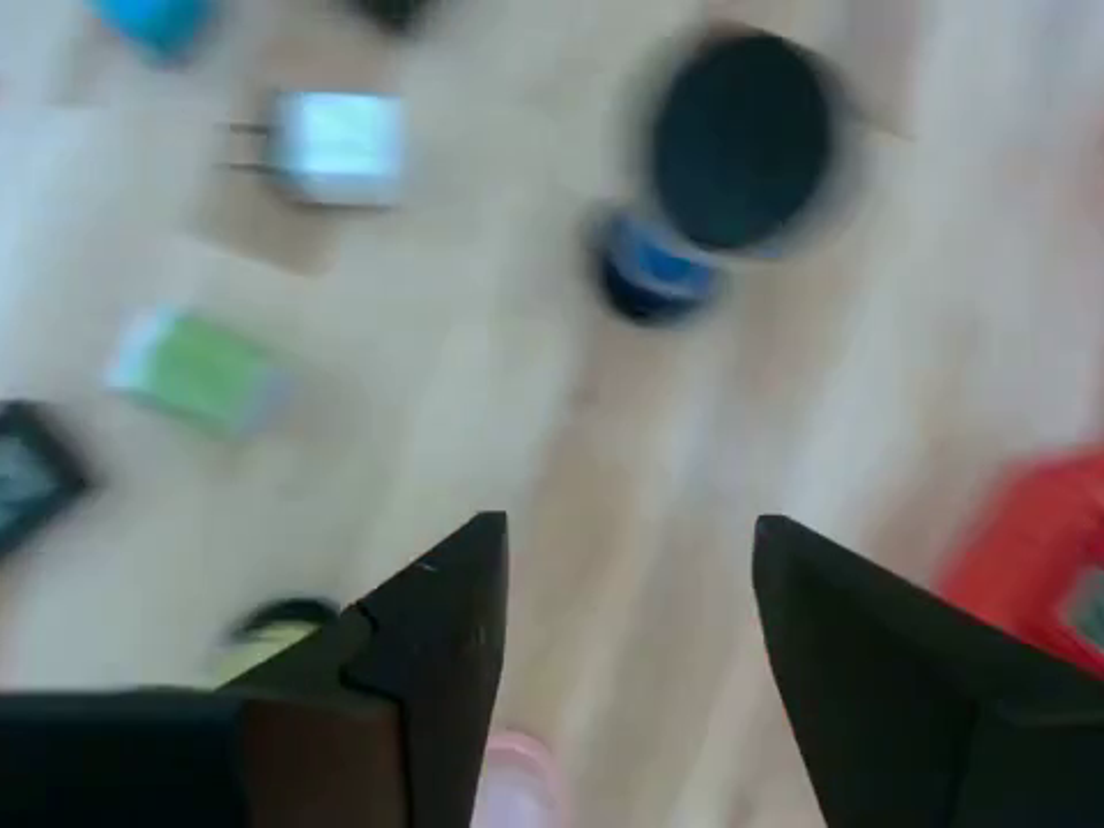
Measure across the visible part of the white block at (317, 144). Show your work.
Physical size ≈ 3.3 cm
Edge pixels: (317, 90), (317, 205)
Apparent size = 205 - 90 = 115 px
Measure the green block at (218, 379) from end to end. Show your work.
Physical size ≈ 5.5 cm
Edge pixels: (121, 338), (280, 406)
Apparent size = sqrt((280 - 121)^2 + (406 - 338)^2) = 173 px
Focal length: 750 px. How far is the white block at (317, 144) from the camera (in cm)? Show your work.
Distance from the camera = focal length * physical size / apparent size = 750 * 3.3 / 115 = 21.5 cm
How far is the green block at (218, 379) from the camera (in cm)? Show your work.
Distance from the camera = focal length * physical size / apparent size = 750 * 5.5 / 173 = 23.8 cm
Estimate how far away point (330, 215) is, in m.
0.243
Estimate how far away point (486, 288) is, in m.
0.245
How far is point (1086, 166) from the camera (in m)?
0.259
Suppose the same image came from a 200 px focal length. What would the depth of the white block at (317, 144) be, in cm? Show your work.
Distance from the camera = focal length * physical size / apparent size = 200 * 3.3 / 115 = 5.7 cm
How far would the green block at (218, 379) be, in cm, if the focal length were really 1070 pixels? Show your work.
Distance from the camera = focal length * physical size / apparent size = 1070 * 5.5 / 173 = 34.0 cm
